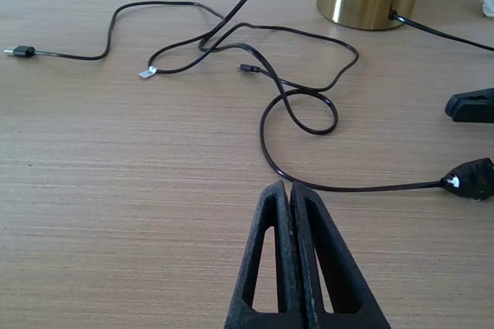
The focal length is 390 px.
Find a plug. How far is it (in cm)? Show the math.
Position in the image: (476, 180)
Endpoints: (468, 161), (485, 199)
Size in the image = √((485 - 468)² + (199 - 161)²) = 42 px
True size ≈ 3.2 cm
Depth = focal length · true size / size in the image = 390 · 3.2 / 42 = 29.7 cm
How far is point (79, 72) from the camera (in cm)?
39.8
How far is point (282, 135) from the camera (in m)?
0.35
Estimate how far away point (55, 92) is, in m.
0.38
